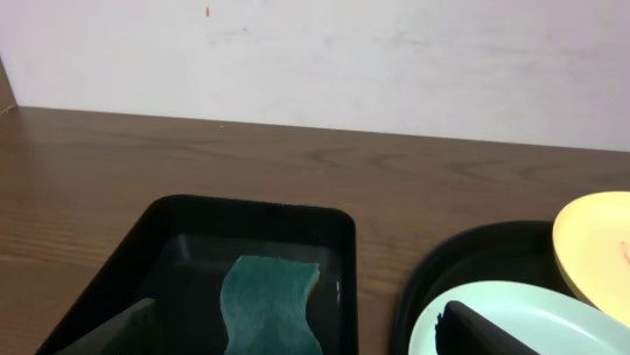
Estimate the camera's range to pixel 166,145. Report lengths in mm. ~540 mm
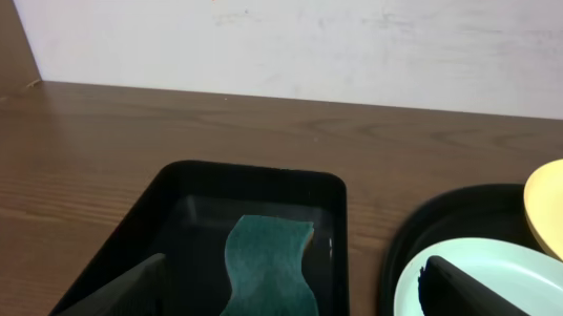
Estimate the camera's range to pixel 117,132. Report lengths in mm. ~506 mm
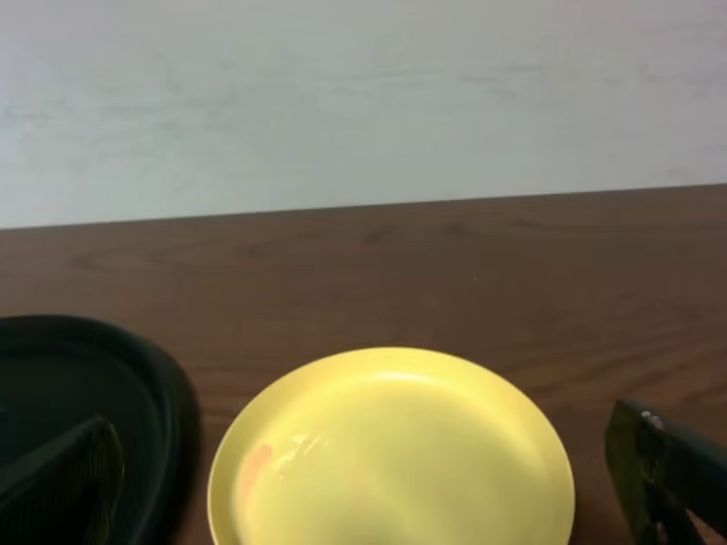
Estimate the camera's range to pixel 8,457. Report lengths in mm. ~300 mm
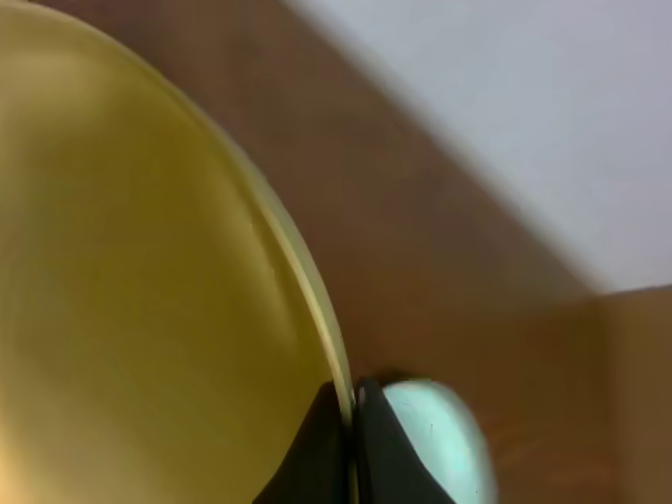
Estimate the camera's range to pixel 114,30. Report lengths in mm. ~291 mm
